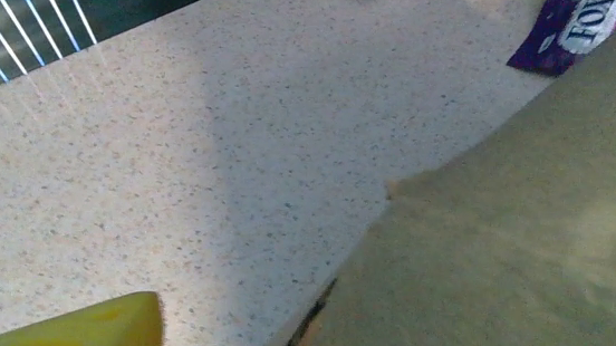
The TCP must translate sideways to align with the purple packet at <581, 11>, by 273 mm to the right.
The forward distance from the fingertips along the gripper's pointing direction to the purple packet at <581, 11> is 336 mm.
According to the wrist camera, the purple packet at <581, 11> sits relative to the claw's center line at 16 mm up.
